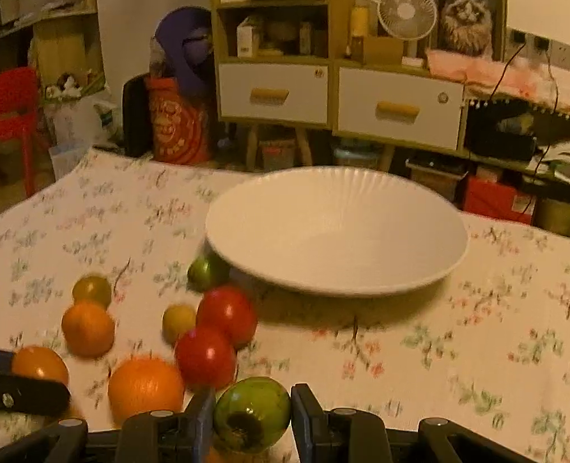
**Question:** How far do you reckon the small green fruit located at [252, 412] is from pixel [546, 239]?
A: 1796 mm B: 844 mm C: 397 mm
**Answer:** C

**Question:** How far do you reckon pixel [494, 113] is from pixel [322, 290]?
A: 519 mm B: 1026 mm
**Answer:** B

**Question:** How far do you reckon pixel [234, 408] is from pixel [178, 60]?
A: 2041 mm B: 1444 mm
**Answer:** B

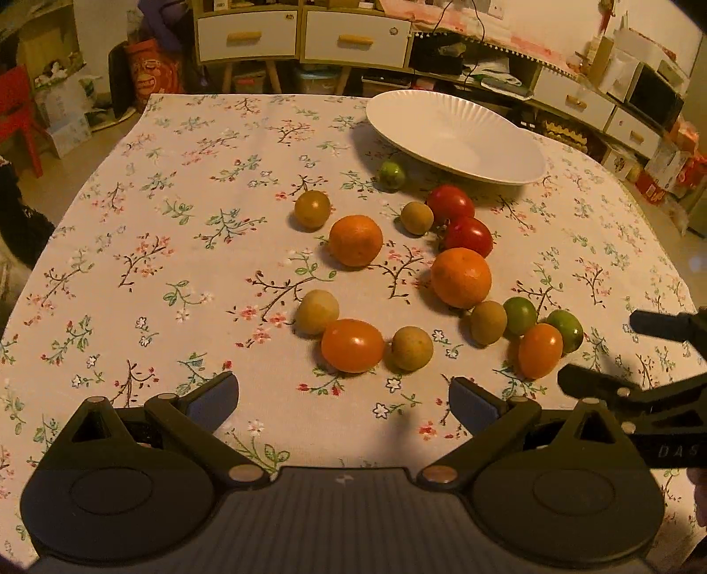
**Question:** How far do you reckon pixel [309, 66] is from the orange tomato located at [352, 345]?
A: 745 mm B: 1224 mm C: 2010 mm
**Answer:** B

**Question:** How far do you reckon pixel [351, 81] is from pixel [262, 455]?
A: 648 mm B: 5277 mm C: 1303 mm D: 2622 mm
**Answer:** C

**Question:** How far do you reckon pixel [248, 331] is from pixel [517, 384]?
A: 111 mm B: 43 mm C: 69 mm D: 178 mm
**Answer:** D

